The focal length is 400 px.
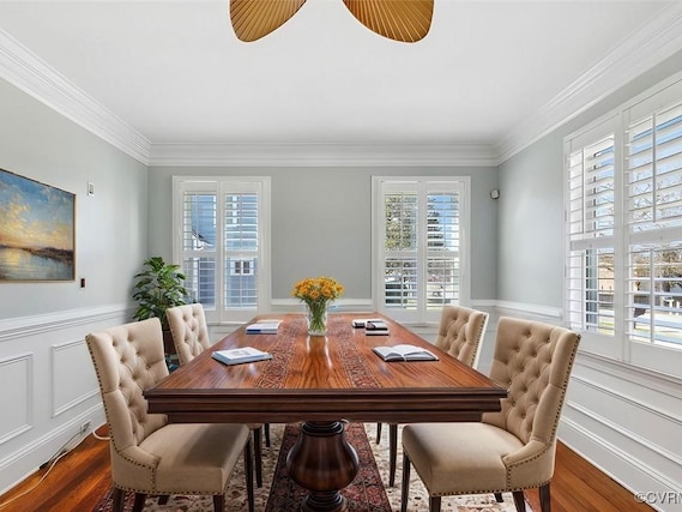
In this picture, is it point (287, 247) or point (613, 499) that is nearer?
point (613, 499)

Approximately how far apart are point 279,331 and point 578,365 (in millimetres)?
2144

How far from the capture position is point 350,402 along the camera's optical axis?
138 centimetres

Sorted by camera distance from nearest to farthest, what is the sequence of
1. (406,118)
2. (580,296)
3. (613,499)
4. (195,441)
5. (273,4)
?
(273,4) → (195,441) → (613,499) → (580,296) → (406,118)

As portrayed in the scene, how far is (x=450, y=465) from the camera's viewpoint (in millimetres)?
1622

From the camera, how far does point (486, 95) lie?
3.17m

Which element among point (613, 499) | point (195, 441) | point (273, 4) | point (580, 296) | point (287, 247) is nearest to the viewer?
point (273, 4)

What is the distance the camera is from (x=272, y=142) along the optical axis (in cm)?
425

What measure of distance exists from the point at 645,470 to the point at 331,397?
2062 millimetres

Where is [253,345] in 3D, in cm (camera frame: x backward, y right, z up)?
(-218, -48, -49)

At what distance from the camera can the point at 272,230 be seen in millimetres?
4377

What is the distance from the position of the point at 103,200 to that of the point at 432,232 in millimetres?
3242

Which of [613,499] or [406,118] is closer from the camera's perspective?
[613,499]

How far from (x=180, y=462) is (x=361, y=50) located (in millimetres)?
2398

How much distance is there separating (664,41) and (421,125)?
186 cm

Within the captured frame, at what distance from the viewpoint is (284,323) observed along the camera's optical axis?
2.99 meters

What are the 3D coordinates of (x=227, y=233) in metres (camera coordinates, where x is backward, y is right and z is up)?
(-4.35, -1.25, 0.25)

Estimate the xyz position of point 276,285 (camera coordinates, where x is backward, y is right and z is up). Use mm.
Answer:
(-4370, -712, -328)

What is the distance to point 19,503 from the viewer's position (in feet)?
7.09

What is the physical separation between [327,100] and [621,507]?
3195 mm

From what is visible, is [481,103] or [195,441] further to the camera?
[481,103]

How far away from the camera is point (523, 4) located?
2.08 m

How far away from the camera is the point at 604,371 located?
2671 millimetres
